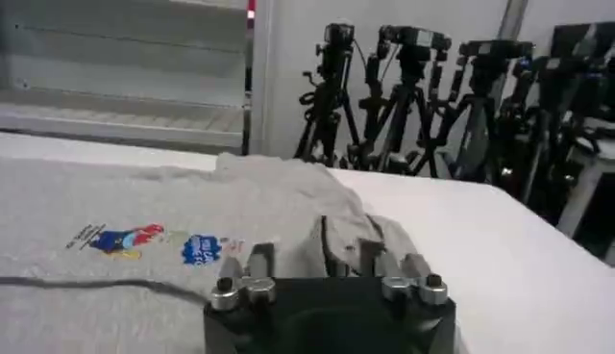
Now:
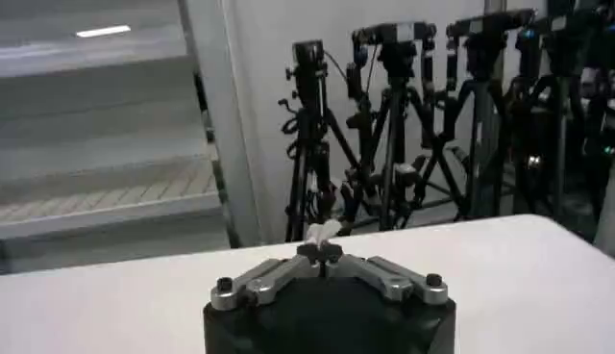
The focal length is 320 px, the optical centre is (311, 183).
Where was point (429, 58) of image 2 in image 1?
[439, 67]
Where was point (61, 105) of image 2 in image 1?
[106, 30]
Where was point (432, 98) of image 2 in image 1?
[435, 103]
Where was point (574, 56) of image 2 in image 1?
[560, 93]
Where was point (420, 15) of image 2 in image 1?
[441, 31]
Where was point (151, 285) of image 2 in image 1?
[198, 165]
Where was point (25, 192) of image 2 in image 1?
[59, 100]
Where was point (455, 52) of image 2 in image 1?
[462, 68]
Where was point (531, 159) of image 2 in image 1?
[505, 170]
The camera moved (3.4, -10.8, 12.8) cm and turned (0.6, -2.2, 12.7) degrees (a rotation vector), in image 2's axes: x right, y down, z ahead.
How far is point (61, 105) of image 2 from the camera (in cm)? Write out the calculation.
Same point in image 1: (106, 30)
Lens distortion: small
Without the rotation = (106, 30) rotated by (-0.6, 2.2, -12.7) degrees = (97, 84)
Shift in x = 97 - 61 = 36 px
Pixels from centre = 97 - 311 = -214 px
Depth = (focal length * move right - pixels from centre * move ahead) / shift = (320 * 3.4 - (-214) * 12.8) / 36 = (1088 - (-2739.2)) / 36 = 3827.2 / 36 = 106.3 cm
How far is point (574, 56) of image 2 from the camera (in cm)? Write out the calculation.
Same point in image 1: (560, 93)
Lens distortion: small
Without the rotation = (560, 93) rotated by (-0.6, 2.2, -12.7) degrees = (553, 39)
Shift in x = 553 - 574 = -21 px
Pixels from centre = 553 - 311 = 242 px
Depth = (focal length * move right - pixels from centre * move ahead) / shift = (320 * 3.4 - 242 * 12.8) / (-21) = (1088 - 3097.6) / (-21) = -2009.6 / (-21) = 95.7 cm
